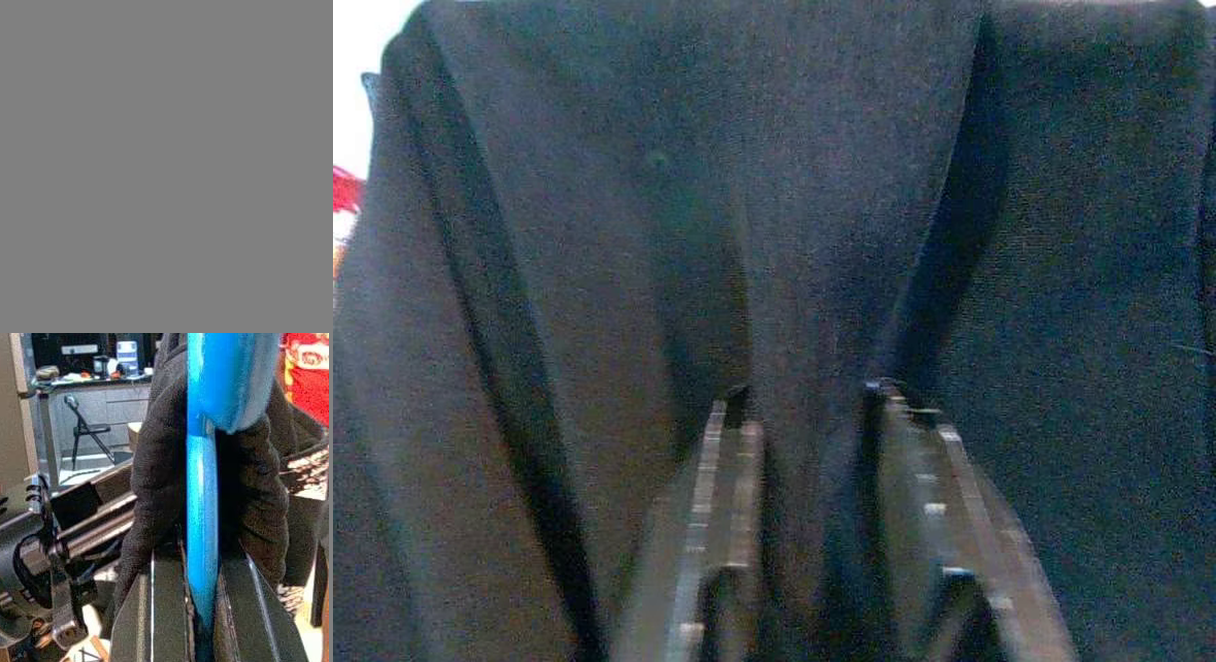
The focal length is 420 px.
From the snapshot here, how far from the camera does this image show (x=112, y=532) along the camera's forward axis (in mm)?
139

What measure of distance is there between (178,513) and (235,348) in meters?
0.041

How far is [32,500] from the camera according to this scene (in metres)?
0.165

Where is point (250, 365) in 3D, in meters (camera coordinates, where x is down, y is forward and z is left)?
(-0.020, 0.061, -0.013)

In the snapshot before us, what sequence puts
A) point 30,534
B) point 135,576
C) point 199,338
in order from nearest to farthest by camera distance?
point 199,338
point 135,576
point 30,534

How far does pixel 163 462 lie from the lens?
0.281 feet

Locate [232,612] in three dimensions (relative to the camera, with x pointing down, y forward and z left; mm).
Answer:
(20, 71, -12)

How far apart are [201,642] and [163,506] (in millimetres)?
28

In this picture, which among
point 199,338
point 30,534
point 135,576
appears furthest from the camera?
point 30,534

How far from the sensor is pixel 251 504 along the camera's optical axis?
0.099 m

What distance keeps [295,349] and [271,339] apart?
1.063 m

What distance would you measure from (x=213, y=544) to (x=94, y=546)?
0.077 meters

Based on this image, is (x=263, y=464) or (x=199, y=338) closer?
(x=199, y=338)

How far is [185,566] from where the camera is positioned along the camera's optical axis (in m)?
0.082

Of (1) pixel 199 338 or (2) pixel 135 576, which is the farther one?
(2) pixel 135 576

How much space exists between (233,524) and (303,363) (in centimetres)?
102.2

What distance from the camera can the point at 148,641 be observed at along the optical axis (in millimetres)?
68

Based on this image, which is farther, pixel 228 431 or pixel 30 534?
pixel 30 534

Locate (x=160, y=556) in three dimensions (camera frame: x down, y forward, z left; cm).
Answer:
(1.2, 8.6, 0.1)

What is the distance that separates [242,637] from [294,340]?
1077mm

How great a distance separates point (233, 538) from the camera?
0.297 ft

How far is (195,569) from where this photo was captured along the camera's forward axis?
0.252ft

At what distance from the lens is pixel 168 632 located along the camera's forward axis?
6.9 cm
